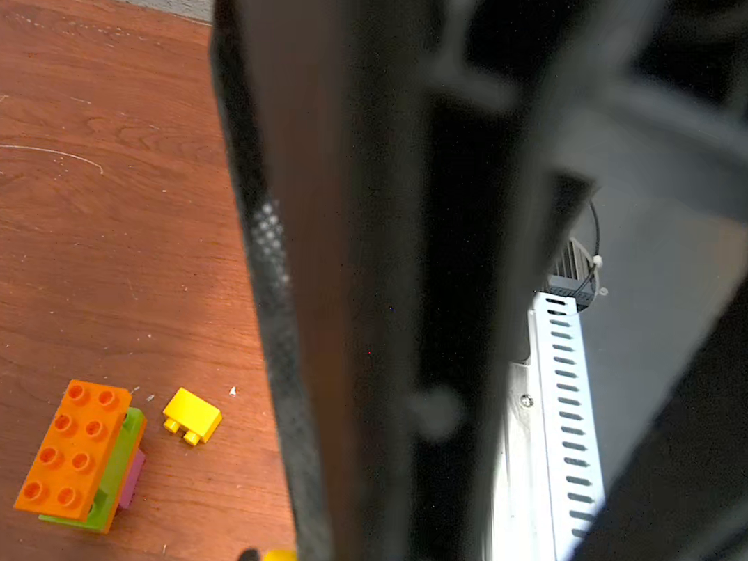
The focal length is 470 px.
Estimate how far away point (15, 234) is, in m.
0.378
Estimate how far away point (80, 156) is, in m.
0.427
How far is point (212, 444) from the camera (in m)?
0.314
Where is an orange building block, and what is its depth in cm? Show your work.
Location: (63, 479)
Edges: (44, 438), (106, 463)
Span in the image = √((106 - 44)² + (463 - 438)²) = 67 px
Physical span ≈ 3.4 cm
Distance = focal length × physical span / span in the image = 470 × 3.4 / 67 = 23.9 cm
